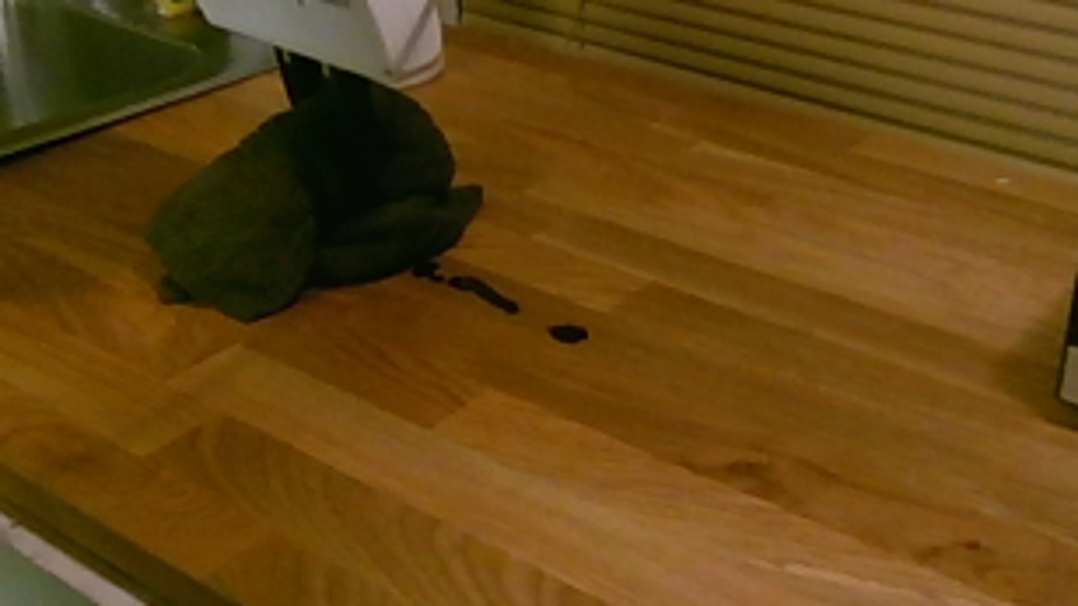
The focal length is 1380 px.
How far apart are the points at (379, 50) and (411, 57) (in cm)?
1.7
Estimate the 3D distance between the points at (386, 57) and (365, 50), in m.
0.020
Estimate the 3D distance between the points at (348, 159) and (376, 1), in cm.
13.7
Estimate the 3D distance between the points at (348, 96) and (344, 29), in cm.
6.3
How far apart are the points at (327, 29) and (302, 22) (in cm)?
2.4
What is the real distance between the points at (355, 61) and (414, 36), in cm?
4.2
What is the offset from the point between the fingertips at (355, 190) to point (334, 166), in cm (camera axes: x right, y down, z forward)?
-1.1, -1.4, -0.9
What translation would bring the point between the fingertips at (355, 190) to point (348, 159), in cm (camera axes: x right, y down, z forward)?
0.3, -1.5, -3.4
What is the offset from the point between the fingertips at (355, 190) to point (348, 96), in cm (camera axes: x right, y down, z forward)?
0.8, -4.8, -5.7
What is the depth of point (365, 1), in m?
0.710
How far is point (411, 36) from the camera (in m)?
0.730
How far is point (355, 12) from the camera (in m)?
0.730
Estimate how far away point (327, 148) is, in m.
0.842
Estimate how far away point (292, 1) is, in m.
0.771
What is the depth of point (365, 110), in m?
0.817
